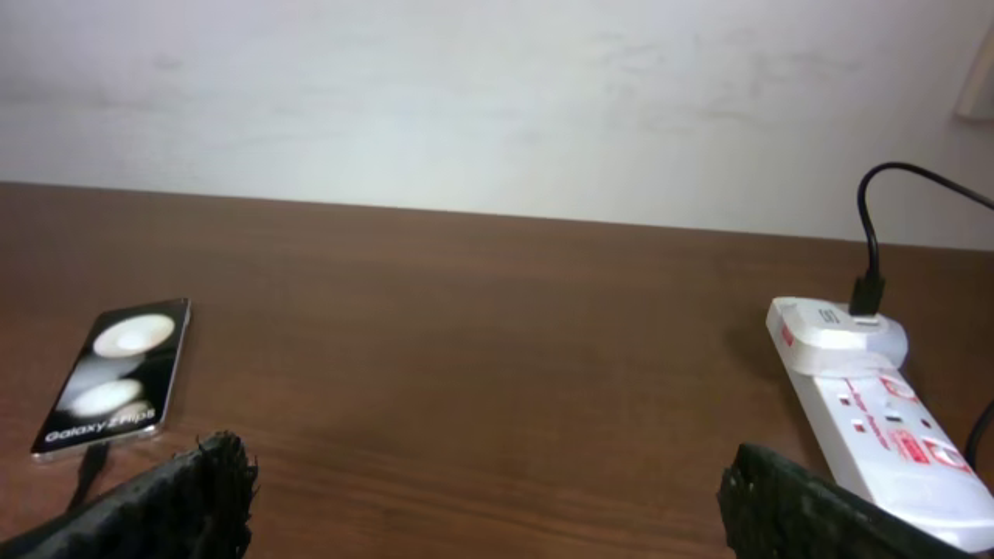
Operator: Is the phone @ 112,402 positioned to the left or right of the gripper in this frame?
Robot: I'm going with left.
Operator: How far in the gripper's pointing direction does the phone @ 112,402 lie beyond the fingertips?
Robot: Approximately 0.197 m.
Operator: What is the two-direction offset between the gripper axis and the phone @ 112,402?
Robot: The gripper should go 0.257 m to the left and 0.145 m down.
